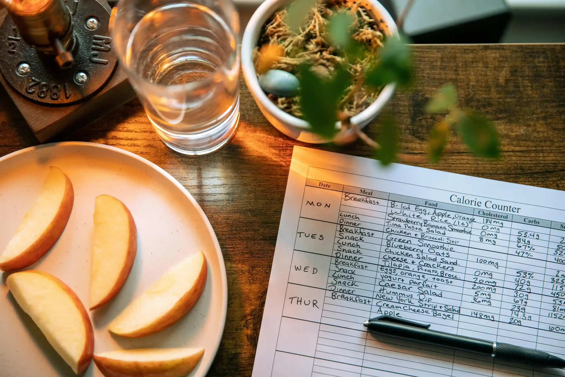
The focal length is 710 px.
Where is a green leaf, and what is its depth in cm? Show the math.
Pixel: (322, 99)
Endpoints: (321, 136), (322, 79)
Size in the image = √((322 - 321)² + (136 - 79)²) = 57 px
Real size ≈ 3.0 cm
Distance = focal length · real size / size in the image = 710 · 3.0 / 57 = 37.4 cm
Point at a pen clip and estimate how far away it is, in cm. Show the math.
Pixel: (400, 321)
Endpoints: (371, 319), (429, 326)
Size in the image = √((429 - 371)² + (326 - 319)²) = 58 px
Real size ≈ 4.0 cm
Distance = focal length · real size / size in the image = 710 · 4.0 / 58 = 49.0 cm
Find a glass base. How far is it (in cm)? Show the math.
Pixel: (202, 137)
Endpoints: (165, 144), (236, 127)
Size in the image = √((236 - 165)² + (144 - 127)²) = 73 px
Real size ≈ 5.2 cm
Distance = focal length · real size / size in the image = 710 · 5.2 / 73 = 50.6 cm
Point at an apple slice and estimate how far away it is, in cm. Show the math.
Pixel: (111, 249)
Endpoints: (103, 304), (116, 199)
Size in the image = √((116 - 103)² + (304 - 199)²) = 106 px
Real size ≈ 7.1 cm
Distance = focal length · real size / size in the image = 710 · 7.1 / 106 = 47.6 cm
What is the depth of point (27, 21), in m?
0.457
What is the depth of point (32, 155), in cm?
49.7
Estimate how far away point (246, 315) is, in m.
0.490
